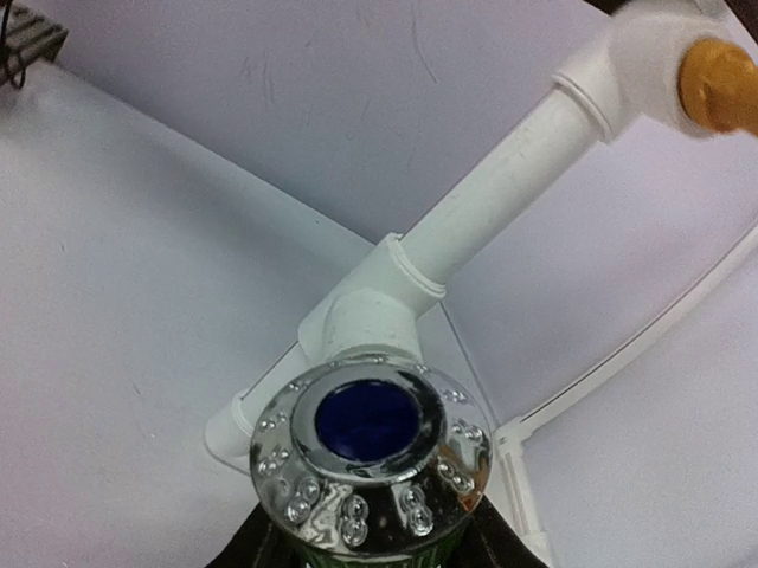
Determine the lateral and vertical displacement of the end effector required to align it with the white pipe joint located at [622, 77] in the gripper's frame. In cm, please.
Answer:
8.1 cm right; 10.2 cm up
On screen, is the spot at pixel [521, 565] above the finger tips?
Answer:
no
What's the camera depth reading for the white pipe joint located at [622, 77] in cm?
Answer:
10.5 cm
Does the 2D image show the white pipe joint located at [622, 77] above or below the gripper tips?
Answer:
above
